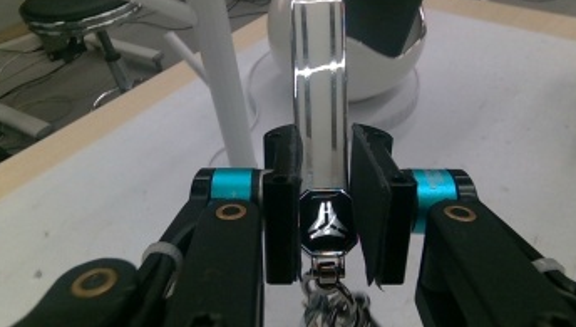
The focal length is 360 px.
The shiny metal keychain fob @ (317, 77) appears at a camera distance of 109 millimetres.
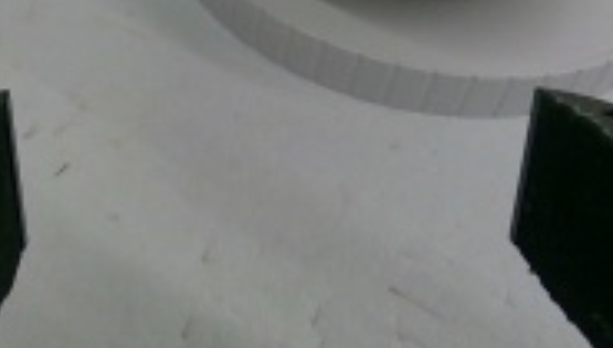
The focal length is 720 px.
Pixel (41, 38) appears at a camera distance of 196 millimetres.
